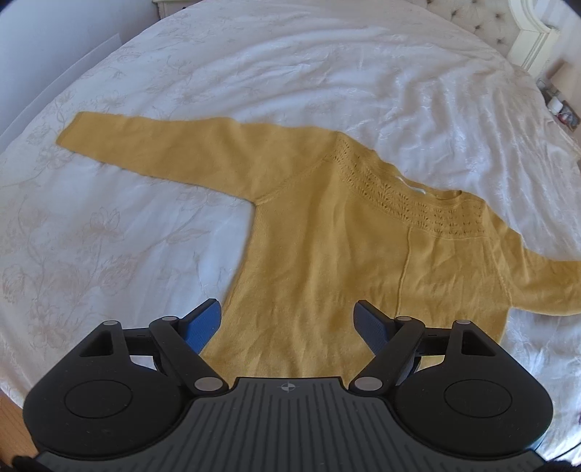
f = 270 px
Depth estimate for the point at (325, 327), please.
approximately 11.6 inches

Depth estimate for the white bedspread at (254, 73), please.
approximately 18.3 inches

Depth estimate for the point at (153, 279), please.
approximately 11.1 inches

Depth estimate for the mustard-yellow knitted sweater at (326, 254), please.
approximately 12.9 inches

Depth estimate for the point at (429, 221), please.
approximately 14.0 inches

Depth estimate for the point at (437, 304), please.
approximately 12.5 inches

